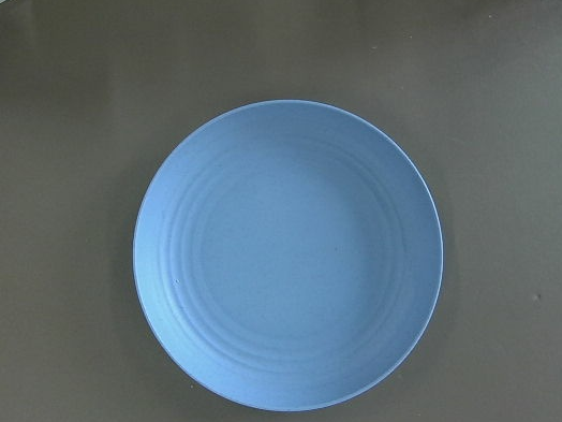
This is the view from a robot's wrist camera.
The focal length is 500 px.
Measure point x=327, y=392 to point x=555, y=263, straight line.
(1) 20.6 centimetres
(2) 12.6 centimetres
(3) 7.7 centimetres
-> 1
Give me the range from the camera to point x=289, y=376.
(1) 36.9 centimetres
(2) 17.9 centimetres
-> 1
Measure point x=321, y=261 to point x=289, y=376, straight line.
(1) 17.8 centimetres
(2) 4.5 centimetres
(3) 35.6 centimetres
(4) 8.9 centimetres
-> 4
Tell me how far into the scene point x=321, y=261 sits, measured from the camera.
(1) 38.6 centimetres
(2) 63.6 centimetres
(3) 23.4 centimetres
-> 1
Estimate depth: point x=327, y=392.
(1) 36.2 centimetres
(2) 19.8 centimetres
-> 1
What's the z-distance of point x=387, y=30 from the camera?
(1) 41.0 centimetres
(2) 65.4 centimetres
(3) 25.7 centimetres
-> 1
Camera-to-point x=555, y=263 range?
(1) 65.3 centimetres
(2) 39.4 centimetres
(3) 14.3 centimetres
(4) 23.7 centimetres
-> 2
